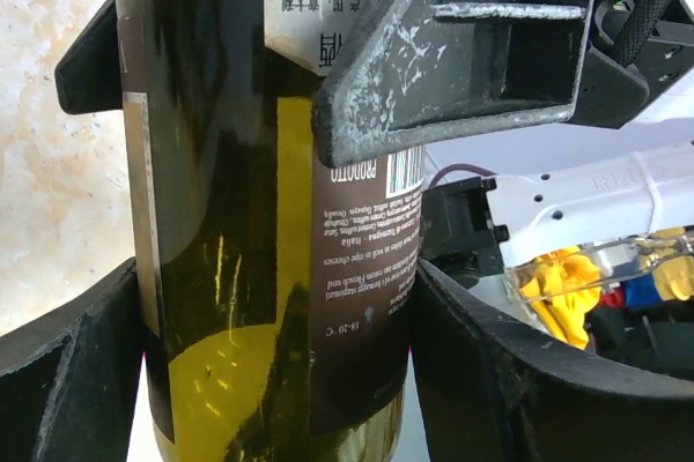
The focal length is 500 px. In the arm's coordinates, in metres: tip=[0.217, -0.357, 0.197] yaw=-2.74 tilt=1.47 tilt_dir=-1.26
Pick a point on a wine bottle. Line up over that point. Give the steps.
Wine bottle: at (277, 237)
Going straight down, the gripper lands at: (41, 380)
Offset right in the picture ≈ -0.034 m, after correcting for the viewing angle (in raw pixels, the point is right of the landing spot)
Offset up in the picture ≈ -0.015 m, after correcting for the viewing angle (in raw pixels, the point is above the landing spot)
Picture right, in the arm's axes = (cos(yaw), sin(yaw)) = (cos(-2.74), sin(-2.74)) = (-0.920, -0.391)
Picture up, in the arm's axes = (-sin(yaw), cos(yaw)) = (0.391, -0.920)
Move = offset right * picture right + offset up * picture up = -0.034 * (-0.920, -0.391) + (-0.015) * (0.391, -0.920) = (0.025, 0.027) m
Target = tip + move = (0.217, -0.357) + (0.025, 0.027) = (0.242, -0.330) m
Distance to move = sqrt(0.025^2 + 0.027^2) = 0.037 m
Lined up before moving (within 0.02 m)? 0.037 >= 0.02, so no
